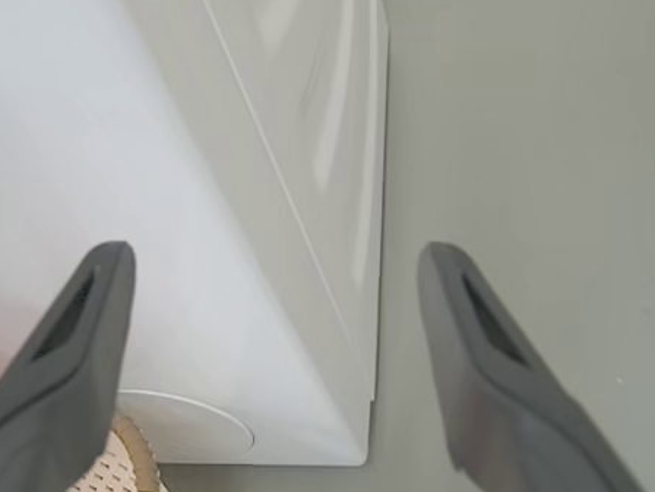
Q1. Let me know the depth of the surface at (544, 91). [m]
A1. about 0.621 metres

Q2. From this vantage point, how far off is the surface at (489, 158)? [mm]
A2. about 593 millimetres

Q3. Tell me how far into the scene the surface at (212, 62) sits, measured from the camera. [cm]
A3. about 24.7 centimetres

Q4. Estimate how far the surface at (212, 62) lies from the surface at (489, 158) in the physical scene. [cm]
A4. about 38.7 centimetres

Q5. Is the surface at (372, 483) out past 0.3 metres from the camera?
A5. yes

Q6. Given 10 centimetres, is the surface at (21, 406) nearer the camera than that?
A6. yes

